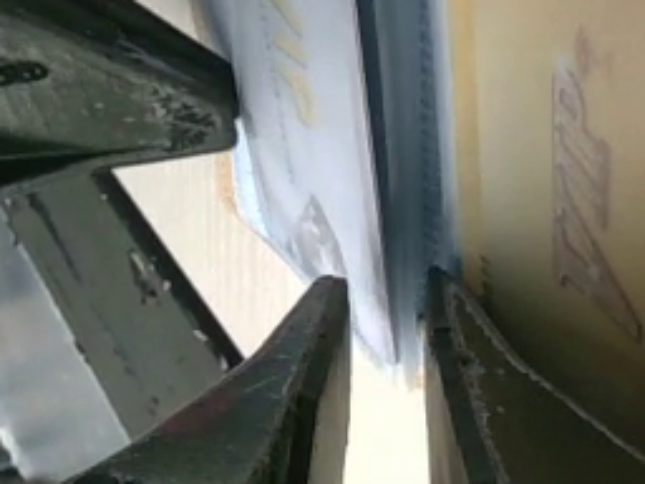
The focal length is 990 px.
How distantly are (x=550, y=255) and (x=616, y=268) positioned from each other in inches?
0.45

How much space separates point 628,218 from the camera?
0.103m

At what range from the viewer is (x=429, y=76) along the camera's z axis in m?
0.133

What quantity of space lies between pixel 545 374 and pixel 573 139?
0.036 m

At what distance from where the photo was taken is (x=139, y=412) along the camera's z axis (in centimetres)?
38.0

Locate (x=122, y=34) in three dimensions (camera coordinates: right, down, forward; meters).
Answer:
(-0.035, -0.037, 0.176)

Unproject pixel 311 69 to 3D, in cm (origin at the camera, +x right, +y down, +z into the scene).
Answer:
(-0.2, -2.6, 15.0)

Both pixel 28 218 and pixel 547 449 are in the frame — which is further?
pixel 28 218

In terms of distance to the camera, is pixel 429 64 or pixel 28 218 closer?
pixel 429 64

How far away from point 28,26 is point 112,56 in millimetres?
14

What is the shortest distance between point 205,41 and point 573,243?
0.103m

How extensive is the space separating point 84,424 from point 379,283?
0.378 metres

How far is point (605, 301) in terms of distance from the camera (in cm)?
11.2

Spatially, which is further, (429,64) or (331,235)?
(331,235)

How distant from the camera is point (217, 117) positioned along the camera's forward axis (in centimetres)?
18.2

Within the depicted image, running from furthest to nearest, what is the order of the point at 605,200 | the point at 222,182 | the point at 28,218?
the point at 28,218 > the point at 222,182 > the point at 605,200

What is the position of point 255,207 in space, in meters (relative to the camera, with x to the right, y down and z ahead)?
(-0.013, -0.007, 0.196)

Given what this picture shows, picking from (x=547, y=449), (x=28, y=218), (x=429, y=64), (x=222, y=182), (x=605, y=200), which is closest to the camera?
(x=547, y=449)

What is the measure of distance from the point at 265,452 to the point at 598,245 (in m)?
0.047

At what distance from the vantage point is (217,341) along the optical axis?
281mm

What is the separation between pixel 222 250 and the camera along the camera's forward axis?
250 mm

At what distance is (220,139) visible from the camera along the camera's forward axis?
18.6 cm

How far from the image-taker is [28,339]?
57.1 centimetres
